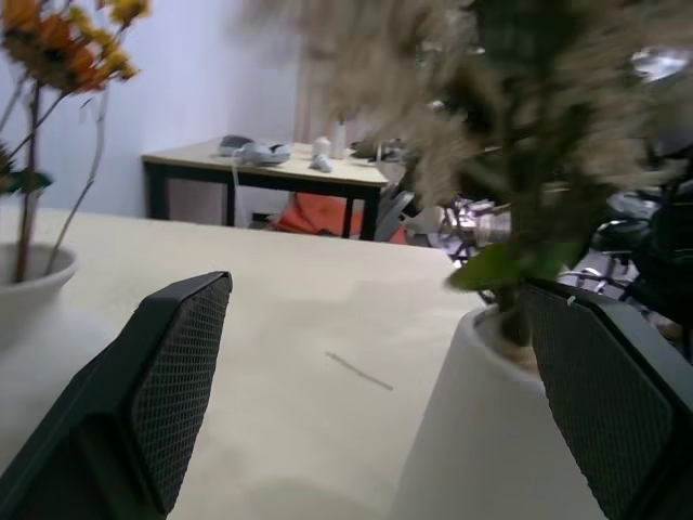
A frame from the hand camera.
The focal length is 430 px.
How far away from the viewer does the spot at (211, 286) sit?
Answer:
9.1 cm
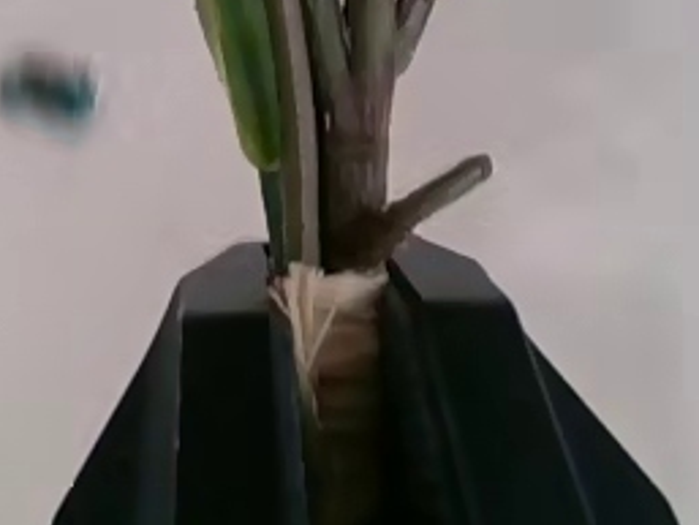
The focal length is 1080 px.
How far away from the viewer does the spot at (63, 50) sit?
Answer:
36.3 cm
